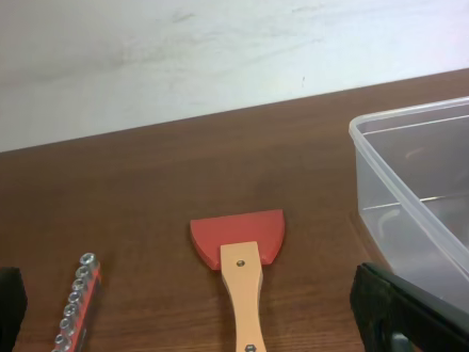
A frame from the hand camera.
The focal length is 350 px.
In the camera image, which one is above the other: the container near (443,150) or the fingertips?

In the camera image, the container near (443,150) is above the fingertips.

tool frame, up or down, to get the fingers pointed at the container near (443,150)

Move the gripper down.

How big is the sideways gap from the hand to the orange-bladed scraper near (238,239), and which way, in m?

Estimate: 0.045 meters right.

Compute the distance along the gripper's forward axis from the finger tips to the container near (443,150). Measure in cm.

Estimated 20.7 centimeters.

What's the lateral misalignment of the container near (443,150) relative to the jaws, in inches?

Roughly 8.9 inches right for the container near (443,150).

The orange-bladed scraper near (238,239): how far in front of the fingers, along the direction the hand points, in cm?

19.4 centimeters ahead.

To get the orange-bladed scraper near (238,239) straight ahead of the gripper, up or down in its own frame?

The gripper should go down.

